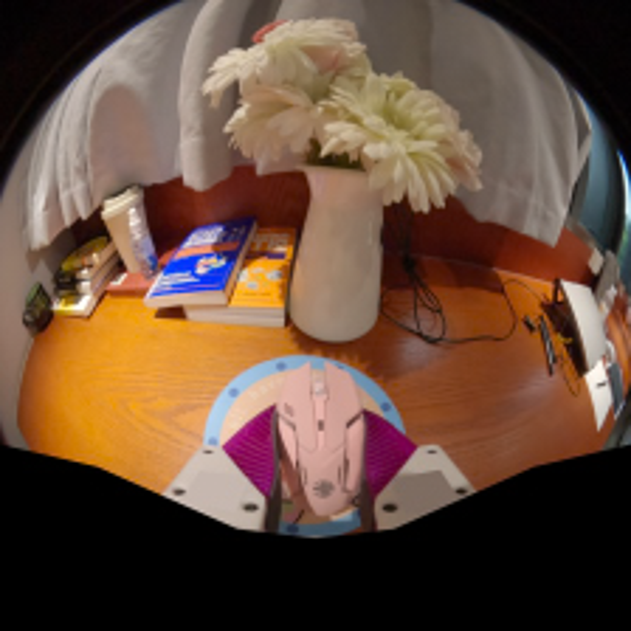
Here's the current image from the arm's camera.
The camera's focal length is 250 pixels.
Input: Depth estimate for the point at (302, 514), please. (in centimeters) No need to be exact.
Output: Roughly 18 centimeters.
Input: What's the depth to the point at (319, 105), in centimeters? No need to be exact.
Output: It's roughly 11 centimeters from the lens.
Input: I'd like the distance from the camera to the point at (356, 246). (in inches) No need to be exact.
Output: 9 inches or so.
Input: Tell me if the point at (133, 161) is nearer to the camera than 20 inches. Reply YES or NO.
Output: YES
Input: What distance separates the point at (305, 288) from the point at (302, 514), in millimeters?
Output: My estimate is 249 millimeters.
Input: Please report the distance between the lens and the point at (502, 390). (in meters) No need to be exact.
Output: 0.27 meters or so.
